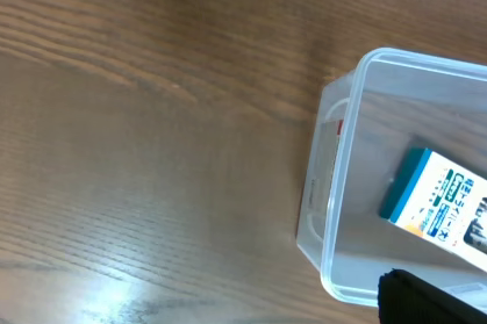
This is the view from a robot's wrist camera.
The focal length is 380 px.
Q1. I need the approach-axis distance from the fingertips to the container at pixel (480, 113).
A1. I'd say 0.288 meters.

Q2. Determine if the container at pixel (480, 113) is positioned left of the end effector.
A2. no

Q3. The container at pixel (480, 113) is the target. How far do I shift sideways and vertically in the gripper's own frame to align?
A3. It's 0.285 meters right and 0.056 meters down in the gripper's frame.

